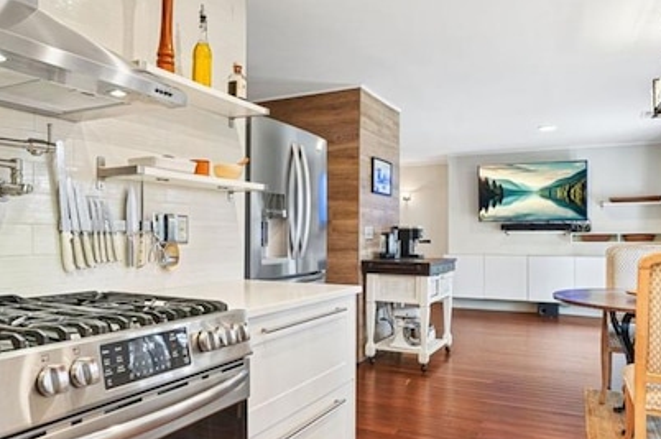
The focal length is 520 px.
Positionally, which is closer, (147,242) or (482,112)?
(147,242)

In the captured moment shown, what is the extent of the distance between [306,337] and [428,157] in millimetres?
6953

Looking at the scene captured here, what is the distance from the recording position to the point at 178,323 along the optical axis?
4.26ft

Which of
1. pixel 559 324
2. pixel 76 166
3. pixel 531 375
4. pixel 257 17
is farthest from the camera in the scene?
pixel 559 324

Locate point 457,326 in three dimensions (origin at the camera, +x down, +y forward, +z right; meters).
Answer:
(1.38, 6.68, 1.62)

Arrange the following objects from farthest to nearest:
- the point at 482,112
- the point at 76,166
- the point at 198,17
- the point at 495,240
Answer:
the point at 495,240 → the point at 482,112 → the point at 198,17 → the point at 76,166

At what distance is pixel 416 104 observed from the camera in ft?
17.2

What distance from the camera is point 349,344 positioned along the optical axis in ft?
7.57

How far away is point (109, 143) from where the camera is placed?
191cm

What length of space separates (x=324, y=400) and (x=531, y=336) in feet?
15.0

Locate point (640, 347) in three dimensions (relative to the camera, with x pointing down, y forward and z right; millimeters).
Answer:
(559, 2292, 1333)

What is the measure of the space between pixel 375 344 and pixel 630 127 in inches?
167

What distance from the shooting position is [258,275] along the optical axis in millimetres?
3155

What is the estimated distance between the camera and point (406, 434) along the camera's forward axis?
114 inches

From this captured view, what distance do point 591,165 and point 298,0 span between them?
6.10 metres

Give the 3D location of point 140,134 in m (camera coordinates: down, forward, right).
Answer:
(-0.34, 2.05, -0.76)

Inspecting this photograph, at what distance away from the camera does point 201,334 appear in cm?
135

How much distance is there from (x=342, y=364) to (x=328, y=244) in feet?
7.97

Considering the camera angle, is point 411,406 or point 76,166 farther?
point 411,406

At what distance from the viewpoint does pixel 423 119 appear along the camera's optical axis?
19.4 ft

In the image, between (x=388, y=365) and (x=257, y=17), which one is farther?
(x=388, y=365)

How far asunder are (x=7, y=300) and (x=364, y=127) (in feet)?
11.7

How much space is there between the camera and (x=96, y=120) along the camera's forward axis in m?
1.86
